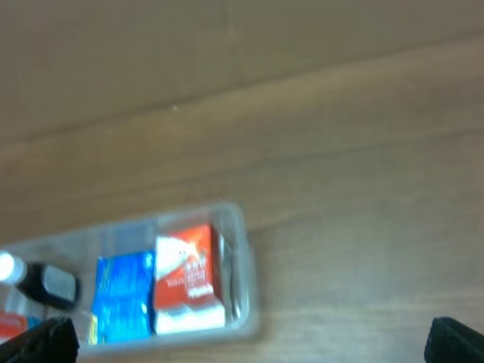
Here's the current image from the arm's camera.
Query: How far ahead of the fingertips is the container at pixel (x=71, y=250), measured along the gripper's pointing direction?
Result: The container is 322 millimetres ahead.
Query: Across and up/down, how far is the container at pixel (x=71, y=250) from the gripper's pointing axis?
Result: Move 222 millimetres to the left and 175 millimetres down.
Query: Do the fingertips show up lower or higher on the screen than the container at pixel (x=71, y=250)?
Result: The fingertips are lower in the image.
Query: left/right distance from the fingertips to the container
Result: Roughly 222 millimetres to the left for the container.
